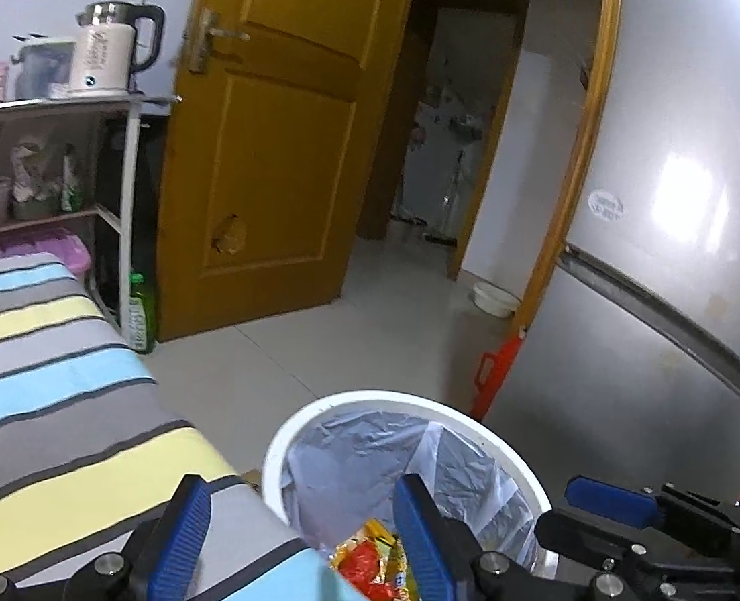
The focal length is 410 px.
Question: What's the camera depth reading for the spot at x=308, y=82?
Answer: 1169mm

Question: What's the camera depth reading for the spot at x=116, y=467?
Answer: 173mm

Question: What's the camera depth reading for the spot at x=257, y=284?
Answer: 1377mm

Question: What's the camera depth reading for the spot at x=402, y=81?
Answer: 2688mm

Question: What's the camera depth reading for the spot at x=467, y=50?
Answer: 2840mm

